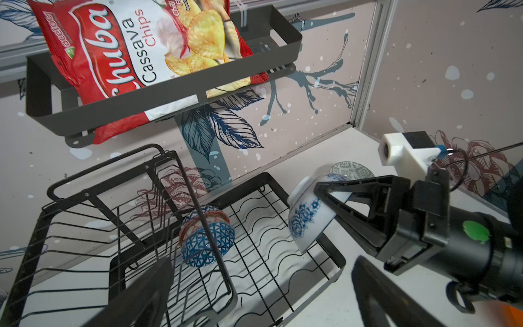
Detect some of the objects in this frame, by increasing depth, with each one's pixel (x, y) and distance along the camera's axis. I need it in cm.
- red chips bag: [104, 49], 25.4 cm
- blue patterned bowl: [196, 252], 37.5 cm
- black metal dish rack: [275, 44], 40.1 cm

